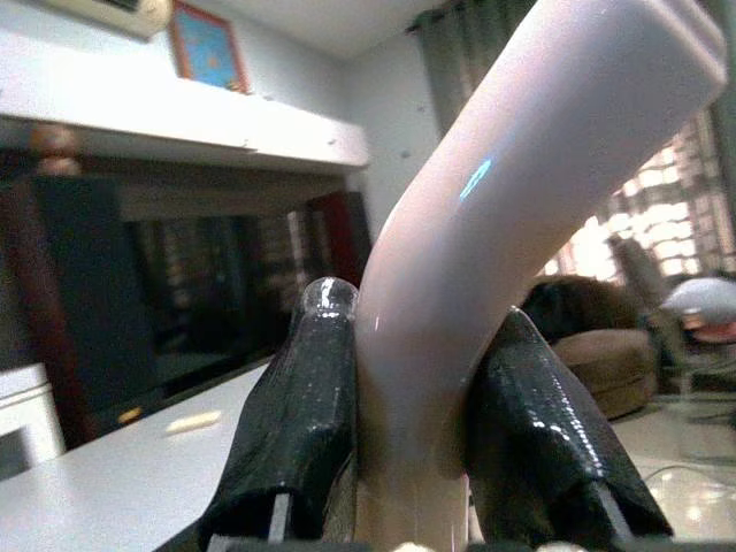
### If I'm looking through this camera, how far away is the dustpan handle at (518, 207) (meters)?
0.059

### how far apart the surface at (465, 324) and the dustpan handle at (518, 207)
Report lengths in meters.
0.017

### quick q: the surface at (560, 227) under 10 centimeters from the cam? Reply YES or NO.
YES.

